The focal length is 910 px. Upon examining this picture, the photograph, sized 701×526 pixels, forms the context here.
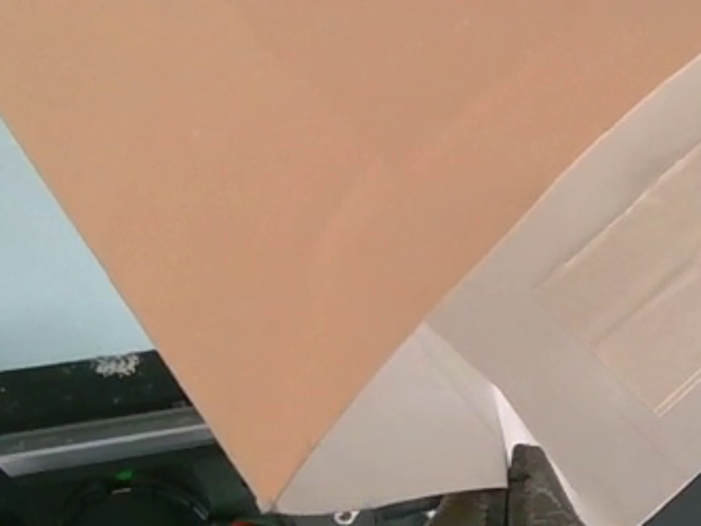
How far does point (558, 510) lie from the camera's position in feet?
0.341

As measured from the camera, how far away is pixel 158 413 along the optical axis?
1.324 feet

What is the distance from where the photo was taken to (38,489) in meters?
0.393

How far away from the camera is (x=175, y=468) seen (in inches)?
15.43

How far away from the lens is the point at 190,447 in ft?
1.310

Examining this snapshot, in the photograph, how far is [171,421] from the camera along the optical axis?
1.310 ft

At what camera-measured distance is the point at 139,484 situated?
1.268ft

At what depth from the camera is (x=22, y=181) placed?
0.364m

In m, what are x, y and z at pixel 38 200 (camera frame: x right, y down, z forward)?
(-0.113, -0.022, 0.366)

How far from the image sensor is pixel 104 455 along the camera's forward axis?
38.6 centimetres
